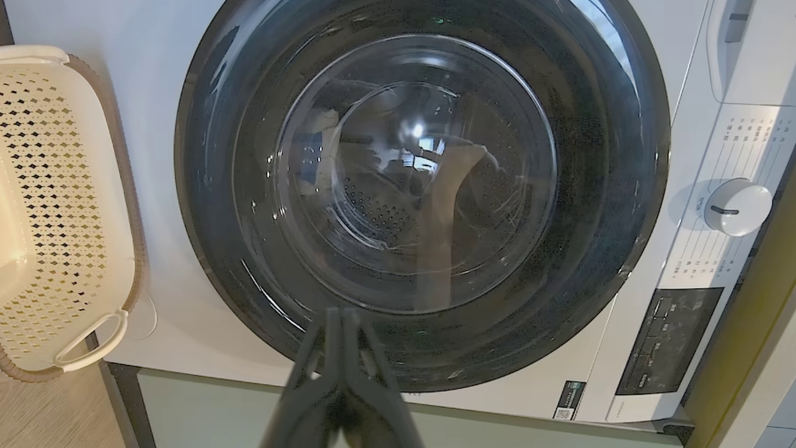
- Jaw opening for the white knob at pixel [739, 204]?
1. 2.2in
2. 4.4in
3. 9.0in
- 1. 2.2in
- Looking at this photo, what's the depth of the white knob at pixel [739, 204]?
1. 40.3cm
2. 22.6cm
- 1. 40.3cm
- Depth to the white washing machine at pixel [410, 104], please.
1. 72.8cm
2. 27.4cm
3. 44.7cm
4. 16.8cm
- 3. 44.7cm
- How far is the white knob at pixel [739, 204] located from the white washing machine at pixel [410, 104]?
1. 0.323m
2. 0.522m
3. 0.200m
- 1. 0.323m
